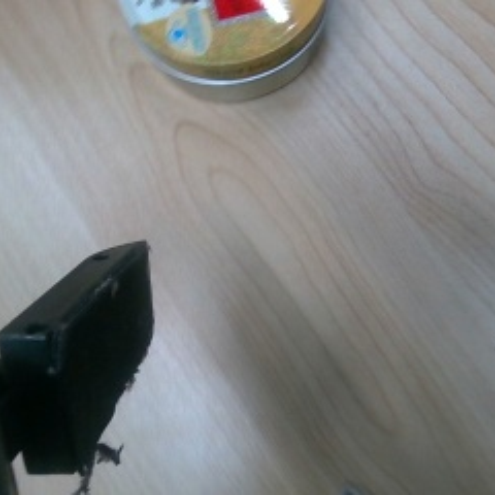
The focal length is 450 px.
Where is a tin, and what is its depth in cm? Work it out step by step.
Pixel: (223, 40)
Opposite edges: (147, 50), (312, 50)
Apparent size = 312 - 147 = 165 px
Real size ~ 5.3 cm
Depth = focal length * real size / apparent size = 450 * 5.3 / 165 = 14.5 cm
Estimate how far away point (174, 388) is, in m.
0.15
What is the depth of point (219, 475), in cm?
14.3
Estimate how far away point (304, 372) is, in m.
0.15
